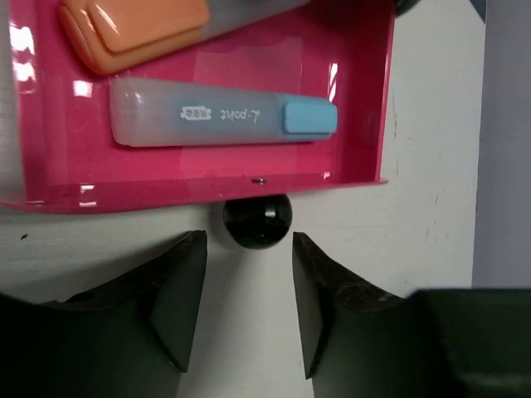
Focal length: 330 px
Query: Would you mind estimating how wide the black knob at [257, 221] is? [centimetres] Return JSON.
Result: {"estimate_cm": 3.0}
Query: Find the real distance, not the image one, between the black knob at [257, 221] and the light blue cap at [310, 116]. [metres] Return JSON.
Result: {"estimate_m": 0.064}
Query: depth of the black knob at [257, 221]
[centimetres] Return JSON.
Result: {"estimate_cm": 13.7}
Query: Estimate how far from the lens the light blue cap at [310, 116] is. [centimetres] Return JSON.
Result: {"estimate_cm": 16.4}
